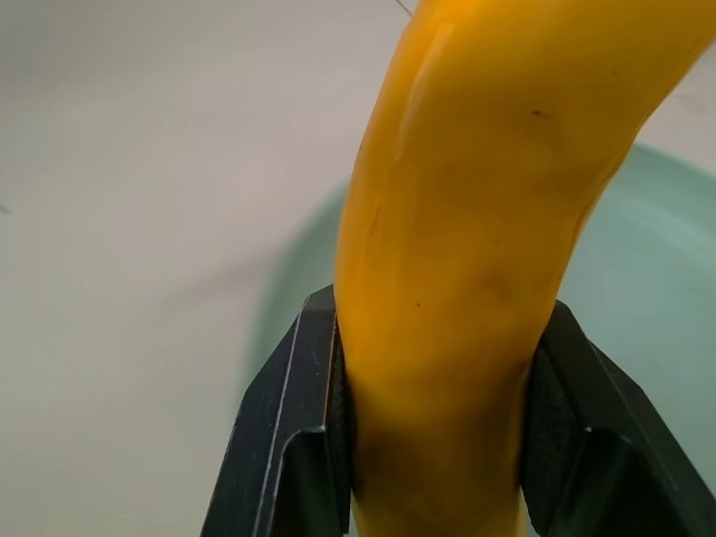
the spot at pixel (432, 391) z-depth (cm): 6.2
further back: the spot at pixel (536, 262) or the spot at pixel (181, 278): spot at pixel (181, 278)
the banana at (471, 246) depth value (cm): 5.8
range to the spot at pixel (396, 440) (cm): 6.5
